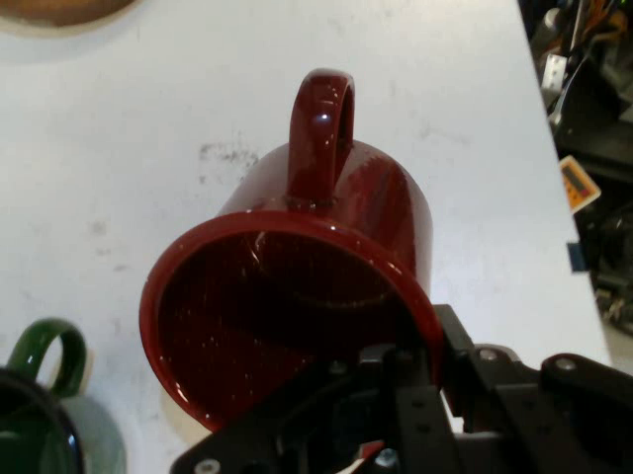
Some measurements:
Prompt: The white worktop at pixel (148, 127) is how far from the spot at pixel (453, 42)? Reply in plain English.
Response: Approximately 18.4 centimetres.

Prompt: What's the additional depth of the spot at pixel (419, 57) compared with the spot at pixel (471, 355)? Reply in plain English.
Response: The spot at pixel (419, 57) is farther by 21.0 centimetres.

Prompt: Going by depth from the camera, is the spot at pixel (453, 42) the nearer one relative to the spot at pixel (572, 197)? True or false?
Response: True.

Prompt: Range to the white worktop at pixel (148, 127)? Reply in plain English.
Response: It's roughly 34.0 centimetres from the lens.

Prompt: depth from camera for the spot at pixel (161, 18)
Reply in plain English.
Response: Around 36.0 centimetres.

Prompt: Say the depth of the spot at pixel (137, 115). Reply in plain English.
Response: Looks like 34.3 centimetres.

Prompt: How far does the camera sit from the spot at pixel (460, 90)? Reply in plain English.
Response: The depth is 34.6 centimetres.

